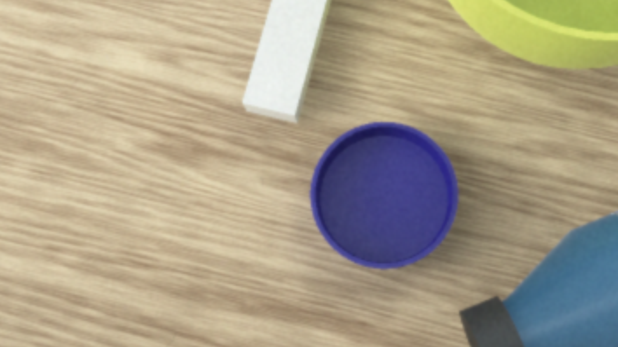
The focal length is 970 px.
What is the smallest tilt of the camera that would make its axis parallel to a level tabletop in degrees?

79

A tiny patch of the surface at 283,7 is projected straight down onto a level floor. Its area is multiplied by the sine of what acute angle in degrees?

90

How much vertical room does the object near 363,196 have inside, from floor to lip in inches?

0.4

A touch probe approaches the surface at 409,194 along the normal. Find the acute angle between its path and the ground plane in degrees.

90

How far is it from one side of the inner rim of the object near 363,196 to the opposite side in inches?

1.9

